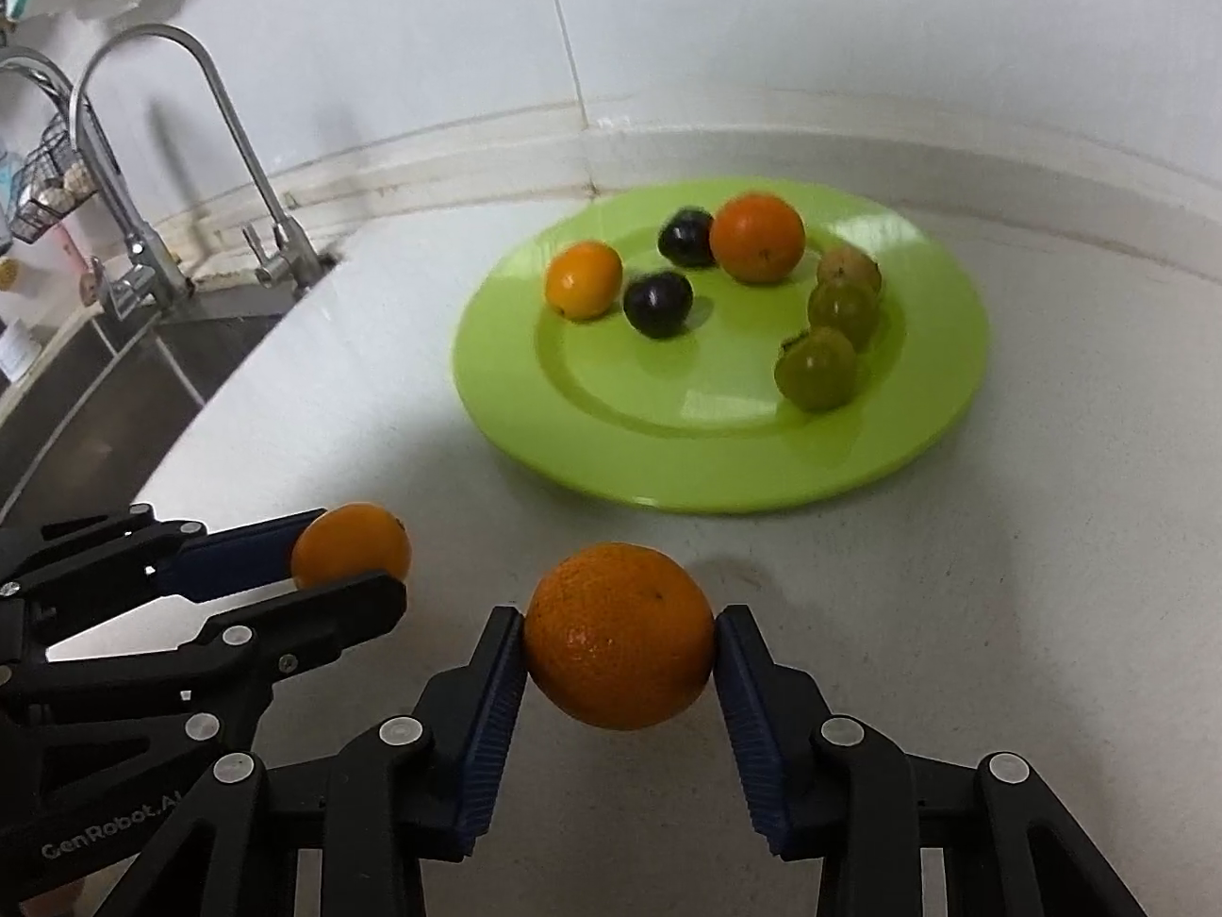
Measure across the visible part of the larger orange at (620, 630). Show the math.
Real size ≈ 3.8 cm
Edge pixels: (608, 729), (631, 544)
Apparent size = √((631 − 608)² + (729 − 544)²) = 186 px
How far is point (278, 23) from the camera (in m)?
0.302
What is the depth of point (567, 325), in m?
0.249
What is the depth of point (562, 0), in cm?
26.6
